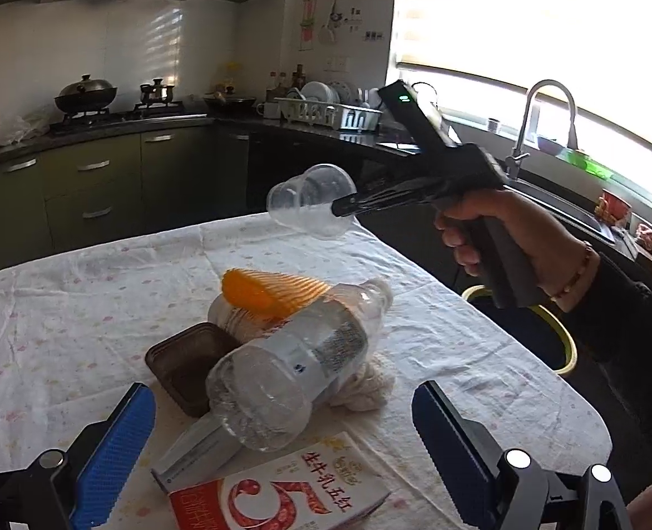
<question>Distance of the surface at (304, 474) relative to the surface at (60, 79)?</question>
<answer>Straight line: 78.0 inches.</answer>
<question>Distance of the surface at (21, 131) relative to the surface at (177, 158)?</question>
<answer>Straight line: 31.9 inches.</answer>
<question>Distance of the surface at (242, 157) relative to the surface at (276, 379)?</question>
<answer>Straight line: 56.6 inches.</answer>
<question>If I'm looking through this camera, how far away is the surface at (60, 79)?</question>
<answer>Its depth is about 46.0 inches.</answer>
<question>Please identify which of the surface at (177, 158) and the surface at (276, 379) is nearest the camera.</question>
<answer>The surface at (276, 379), I think.</answer>
